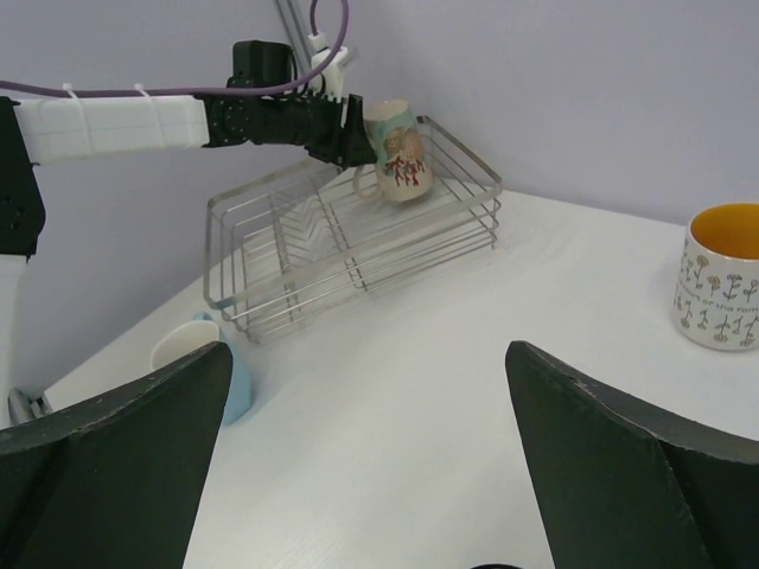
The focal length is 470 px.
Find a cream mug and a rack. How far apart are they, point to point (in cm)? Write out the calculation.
Cream mug: pixel (715, 307), depth ≈ 41.9 cm
Rack: pixel (297, 245), depth ≈ 80.9 cm
Difference across the image ≈ 45.9 cm
Depth difference = 80.9 − 41.9 = 39.0 cm
Straight-line distance = √(difference across the image² + depth difference²) = √(45.9² + 39.0²) = 60.2 cm
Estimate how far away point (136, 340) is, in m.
0.732
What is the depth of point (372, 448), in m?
0.476
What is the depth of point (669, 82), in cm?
51.0
